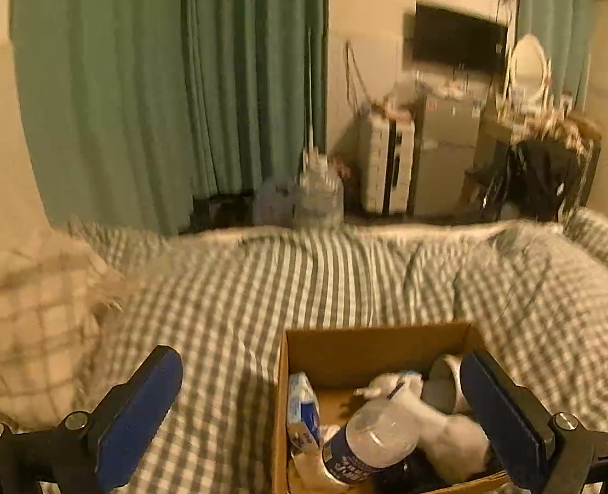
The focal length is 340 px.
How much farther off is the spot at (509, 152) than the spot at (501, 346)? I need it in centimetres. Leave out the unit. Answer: 88.3
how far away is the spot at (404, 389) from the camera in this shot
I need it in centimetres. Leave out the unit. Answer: 32.0
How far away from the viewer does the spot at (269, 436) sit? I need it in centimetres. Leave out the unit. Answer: 31.7
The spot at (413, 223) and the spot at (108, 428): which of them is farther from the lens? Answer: spot at (413, 223)
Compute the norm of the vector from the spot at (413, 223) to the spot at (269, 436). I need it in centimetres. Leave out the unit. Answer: 192.5
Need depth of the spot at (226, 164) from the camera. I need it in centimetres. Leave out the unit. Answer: 233.0
